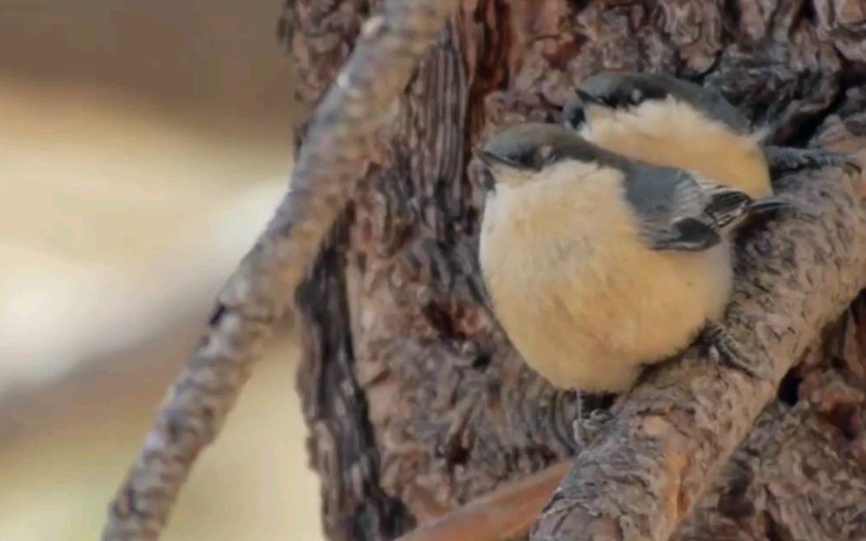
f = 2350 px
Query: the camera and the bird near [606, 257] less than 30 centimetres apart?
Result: no
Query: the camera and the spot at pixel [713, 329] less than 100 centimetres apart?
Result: yes
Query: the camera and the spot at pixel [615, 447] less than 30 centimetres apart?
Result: no
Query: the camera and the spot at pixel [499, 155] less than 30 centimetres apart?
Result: no
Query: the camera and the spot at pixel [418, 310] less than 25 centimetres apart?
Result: no
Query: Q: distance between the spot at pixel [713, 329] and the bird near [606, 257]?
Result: 1.2 inches
